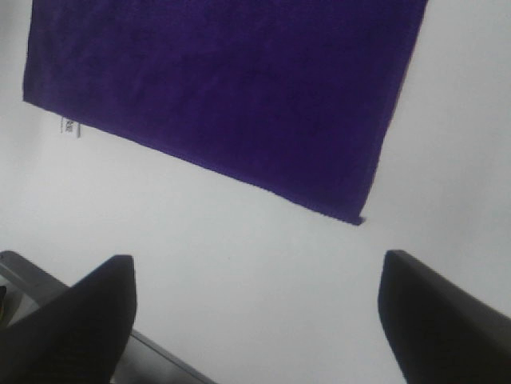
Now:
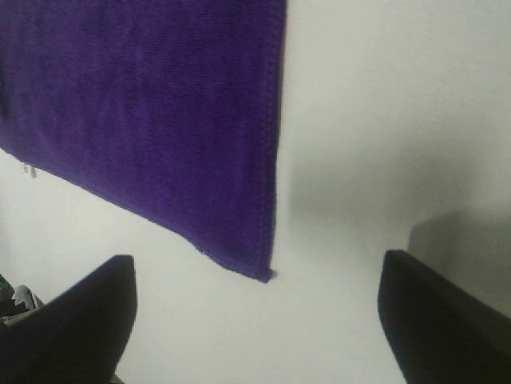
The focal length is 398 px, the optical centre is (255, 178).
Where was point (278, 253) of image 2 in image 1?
[372, 202]
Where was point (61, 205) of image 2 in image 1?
[112, 165]
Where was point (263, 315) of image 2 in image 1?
[347, 250]
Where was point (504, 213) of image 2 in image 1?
out of view
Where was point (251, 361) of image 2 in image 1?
[325, 288]
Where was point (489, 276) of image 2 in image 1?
out of view
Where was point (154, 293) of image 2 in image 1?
[222, 241]
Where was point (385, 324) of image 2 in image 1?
on the gripper
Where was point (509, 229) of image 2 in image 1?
out of view
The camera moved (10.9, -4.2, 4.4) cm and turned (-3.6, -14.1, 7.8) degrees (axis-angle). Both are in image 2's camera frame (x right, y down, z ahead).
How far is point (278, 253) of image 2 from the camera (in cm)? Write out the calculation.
Match in image 1: (372, 202)
Lens distortion: small
With the camera's turn undone = (372, 202) rotated by (3.6, 14.1, -7.8) degrees = (490, 153)
Disparity in x = 490 - 278 = 212 px
Pixels from centre = 490 - 255 = 235 px
Depth = (focal length · move right - pixels from centre · move ahead) / disparity = (398 · 10.9 - 235 · 4.4) / 212 = (4338.2 - 1034) / 212 = 3304.2 / 212 = 15.6 cm
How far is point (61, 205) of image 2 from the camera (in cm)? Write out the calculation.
Match in image 1: (112, 165)
Lens distortion: small
With the camera's turn undone = (112, 165) rotated by (3.6, 14.1, -7.8) degrees = (213, 153)
Disparity in x = 213 - 61 = 152 px
Pixels from centre = 213 - 255 = -42 px
Depth = (focal length · move right - pixels from centre · move ahead) / disparity = (398 · 10.9 - (-42) · 4.4) / 152 = (4338.2 - (-184.8)) / 152 = 4523 / 152 = 29.8 cm
